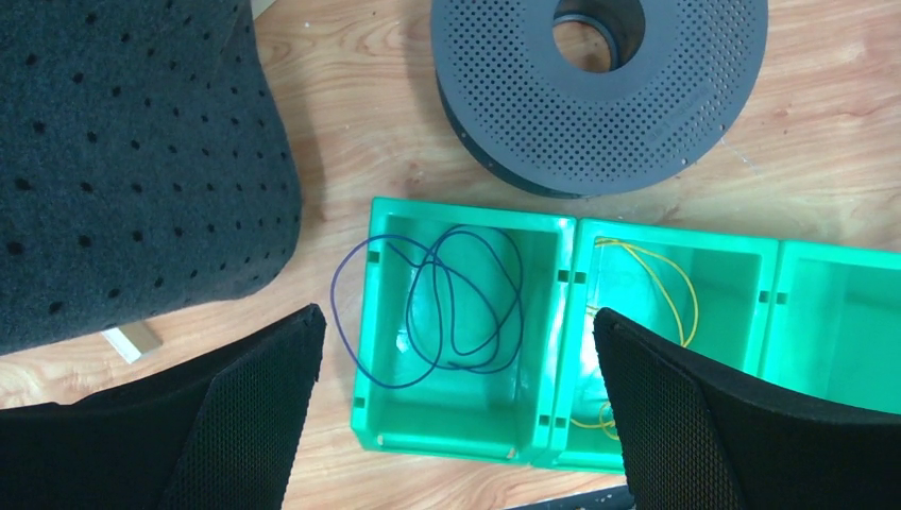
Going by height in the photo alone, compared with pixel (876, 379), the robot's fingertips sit higher.
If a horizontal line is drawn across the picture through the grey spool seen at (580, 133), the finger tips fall below it.
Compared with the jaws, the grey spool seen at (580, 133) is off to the right.
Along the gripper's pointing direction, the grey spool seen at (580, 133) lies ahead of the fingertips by 15.2 centimetres.
